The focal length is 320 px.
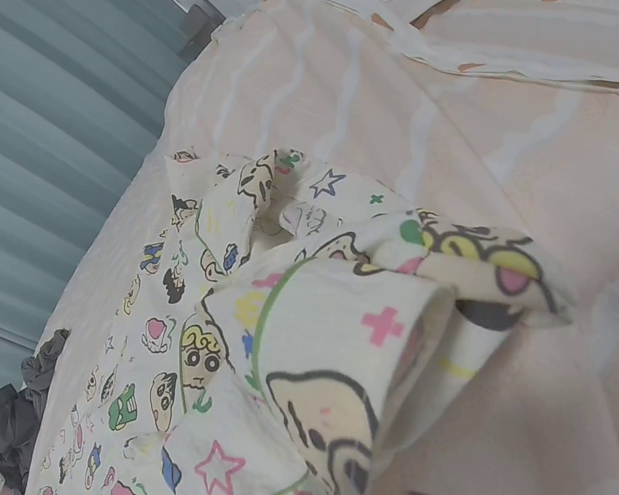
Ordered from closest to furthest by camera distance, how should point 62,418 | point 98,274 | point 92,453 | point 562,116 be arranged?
point 562,116 < point 92,453 < point 62,418 < point 98,274

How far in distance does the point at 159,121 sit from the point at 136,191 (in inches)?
28.17

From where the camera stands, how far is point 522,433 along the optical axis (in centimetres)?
7.7

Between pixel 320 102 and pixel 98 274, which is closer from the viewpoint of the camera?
pixel 320 102

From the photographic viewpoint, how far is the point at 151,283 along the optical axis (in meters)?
0.323

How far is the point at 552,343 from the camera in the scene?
0.092 metres

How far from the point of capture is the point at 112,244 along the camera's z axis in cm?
73.6

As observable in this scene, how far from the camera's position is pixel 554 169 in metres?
0.131

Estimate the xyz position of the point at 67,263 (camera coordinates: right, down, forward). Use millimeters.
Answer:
(-1155, 12, 1327)

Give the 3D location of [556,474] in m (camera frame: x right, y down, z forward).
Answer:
(0.077, 0.064, 0.064)

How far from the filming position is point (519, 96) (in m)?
0.173

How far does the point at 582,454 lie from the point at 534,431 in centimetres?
1.8

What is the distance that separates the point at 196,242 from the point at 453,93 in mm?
216

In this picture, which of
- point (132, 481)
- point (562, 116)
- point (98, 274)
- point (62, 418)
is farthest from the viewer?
point (98, 274)

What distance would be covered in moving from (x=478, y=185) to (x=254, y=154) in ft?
0.635

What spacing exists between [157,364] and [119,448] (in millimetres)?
86

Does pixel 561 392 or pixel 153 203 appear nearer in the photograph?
pixel 561 392

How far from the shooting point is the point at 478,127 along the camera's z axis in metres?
0.171

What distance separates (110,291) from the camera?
51.5 cm

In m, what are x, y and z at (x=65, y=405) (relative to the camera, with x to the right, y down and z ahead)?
(-0.433, 0.244, 0.424)

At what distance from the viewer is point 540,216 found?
0.123 m

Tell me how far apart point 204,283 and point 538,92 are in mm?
268
